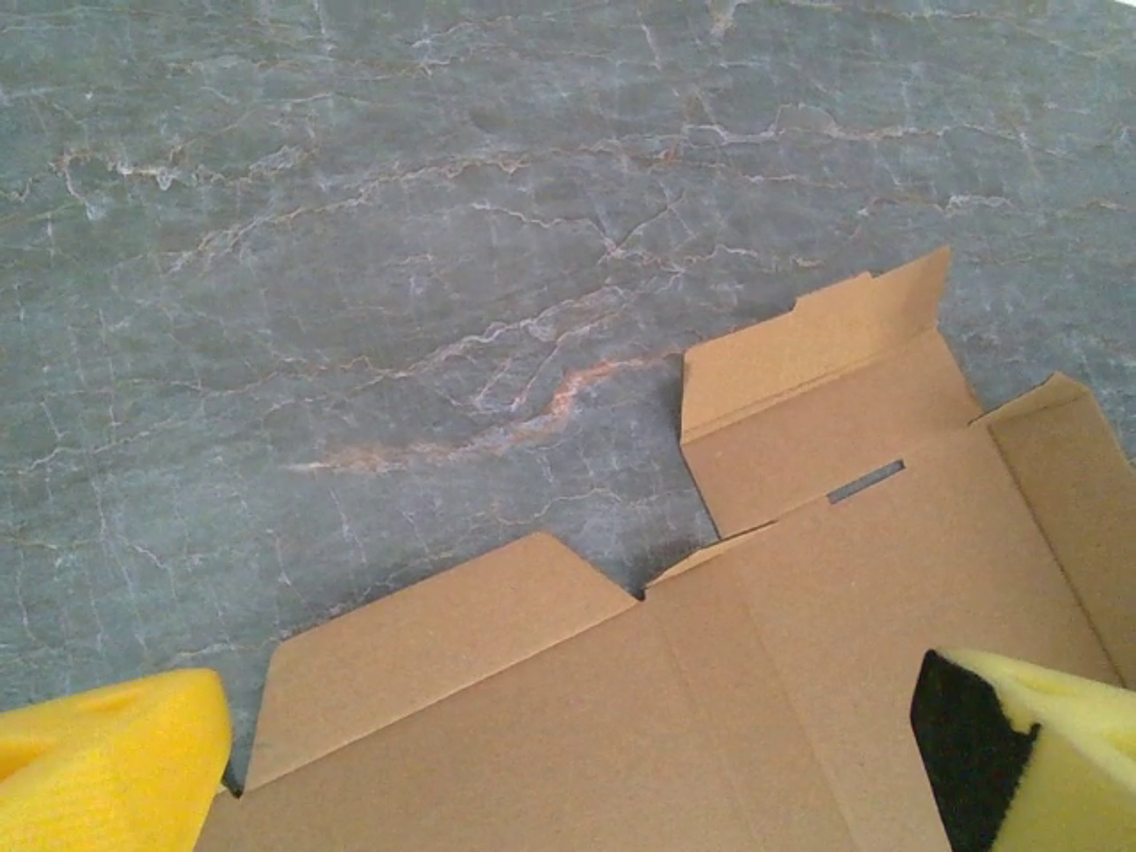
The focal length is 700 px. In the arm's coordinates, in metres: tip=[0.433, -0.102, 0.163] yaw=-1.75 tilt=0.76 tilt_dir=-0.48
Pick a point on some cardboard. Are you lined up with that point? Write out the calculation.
Cardboard: at (510, 705)
Going straight down, the gripper lands at: (452, 646)
Offset right in the image: about 0.019 m
Offset up in the image: about -0.020 m
Image right, in the arm's axes = (cos(yaw), sin(yaw)) = (cos(-1.75), sin(-1.75)) = (-0.178, -0.984)
Image up, in the arm's axes = (-sin(yaw), cos(yaw)) = (0.984, -0.178)
Move = offset right * image right + offset up * image up = 0.019 * (-0.178, -0.984) + (-0.020) * (0.984, -0.178) = (-0.023, -0.015) m
New position = tip + move = (0.433, -0.102) + (-0.023, -0.015) = (0.410, -0.117) m
Distance to move = sqrt((-0.023)^2 + (-0.015)^2) = 0.027 m
Lined up (within 0.02 m)? 0.027 >= 0.02, so no
